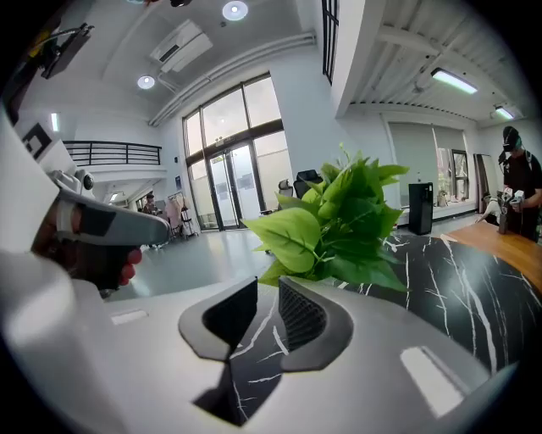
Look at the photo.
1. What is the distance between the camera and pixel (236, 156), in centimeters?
338.9 cm
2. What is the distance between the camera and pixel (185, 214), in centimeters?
358.4 cm
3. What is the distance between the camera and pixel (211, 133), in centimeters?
336.5 cm
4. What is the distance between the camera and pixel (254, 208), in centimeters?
357.5 cm
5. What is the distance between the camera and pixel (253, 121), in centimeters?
295.7 cm
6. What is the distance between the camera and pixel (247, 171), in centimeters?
340.0 cm
